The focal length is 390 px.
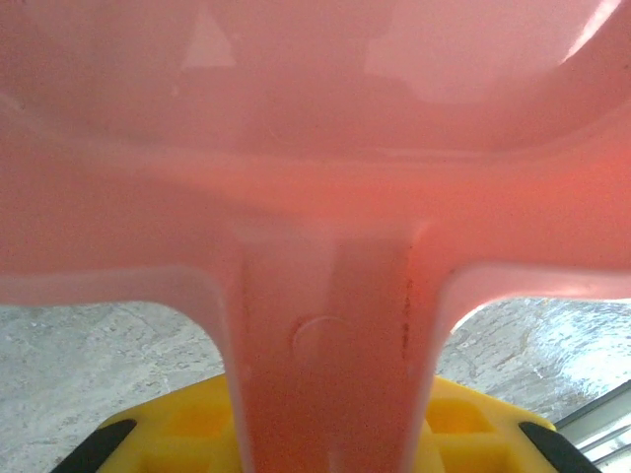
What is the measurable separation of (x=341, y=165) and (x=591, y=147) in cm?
5.8

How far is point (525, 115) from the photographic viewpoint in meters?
0.085

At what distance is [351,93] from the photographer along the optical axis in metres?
0.078

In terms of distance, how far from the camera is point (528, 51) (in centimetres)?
7.6

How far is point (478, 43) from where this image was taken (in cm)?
7.4

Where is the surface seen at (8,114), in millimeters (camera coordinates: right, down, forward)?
(-61, -24, 75)

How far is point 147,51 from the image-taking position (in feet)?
0.233

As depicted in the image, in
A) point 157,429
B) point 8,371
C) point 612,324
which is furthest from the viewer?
point 612,324

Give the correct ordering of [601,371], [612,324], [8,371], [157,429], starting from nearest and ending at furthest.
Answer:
[157,429] → [8,371] → [612,324] → [601,371]

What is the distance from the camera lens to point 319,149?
8.5 cm

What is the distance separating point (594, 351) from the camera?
0.154 meters

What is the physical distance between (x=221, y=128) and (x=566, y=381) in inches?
7.07

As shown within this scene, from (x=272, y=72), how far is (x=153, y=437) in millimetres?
68

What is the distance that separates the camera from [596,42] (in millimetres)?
77

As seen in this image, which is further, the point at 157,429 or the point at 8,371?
the point at 8,371

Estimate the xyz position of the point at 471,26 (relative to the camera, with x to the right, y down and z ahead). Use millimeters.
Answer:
(29, -40, 72)

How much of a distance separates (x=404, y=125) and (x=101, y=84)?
62mm

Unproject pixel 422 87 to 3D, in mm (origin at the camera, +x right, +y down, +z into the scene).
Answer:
(21, -31, 79)

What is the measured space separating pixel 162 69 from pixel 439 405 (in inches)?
3.24

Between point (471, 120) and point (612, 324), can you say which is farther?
point (612, 324)

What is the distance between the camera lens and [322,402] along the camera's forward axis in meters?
0.058

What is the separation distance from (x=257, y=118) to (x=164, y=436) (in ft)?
0.200
